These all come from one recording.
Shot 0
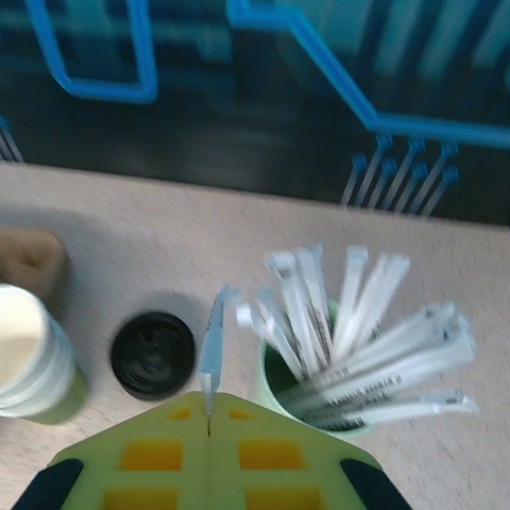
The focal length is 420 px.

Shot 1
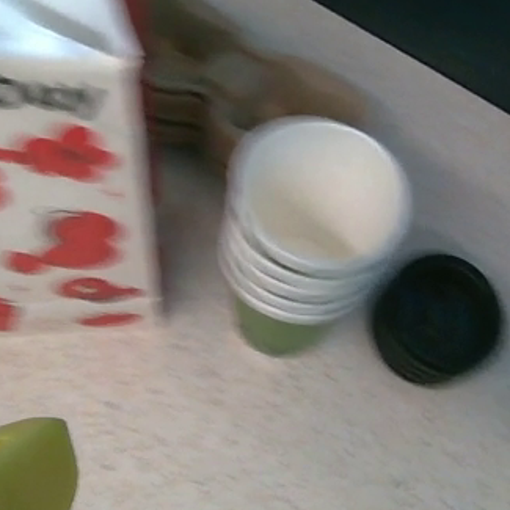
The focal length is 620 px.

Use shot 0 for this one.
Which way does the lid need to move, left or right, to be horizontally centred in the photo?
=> Right
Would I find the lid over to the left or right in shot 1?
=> Right
